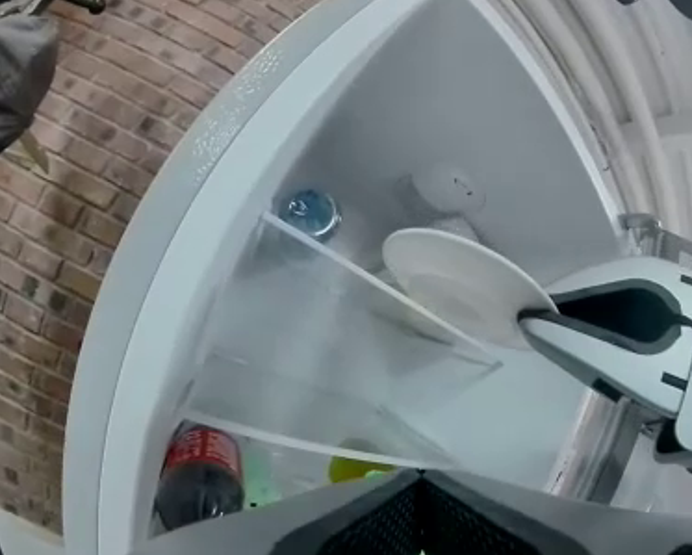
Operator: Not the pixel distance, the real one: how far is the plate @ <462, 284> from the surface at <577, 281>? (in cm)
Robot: Straight line: 7.2 cm.
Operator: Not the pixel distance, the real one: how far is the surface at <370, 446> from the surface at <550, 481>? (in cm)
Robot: Straight line: 39.7 cm.
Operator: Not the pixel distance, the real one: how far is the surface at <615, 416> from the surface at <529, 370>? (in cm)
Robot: Straight line: 14.9 cm.
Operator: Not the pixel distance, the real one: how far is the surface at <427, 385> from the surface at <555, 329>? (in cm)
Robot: Straight line: 44.5 cm.
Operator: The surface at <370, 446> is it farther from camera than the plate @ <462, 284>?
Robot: Yes.
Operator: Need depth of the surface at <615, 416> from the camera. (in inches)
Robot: 8.1 in, roughly.
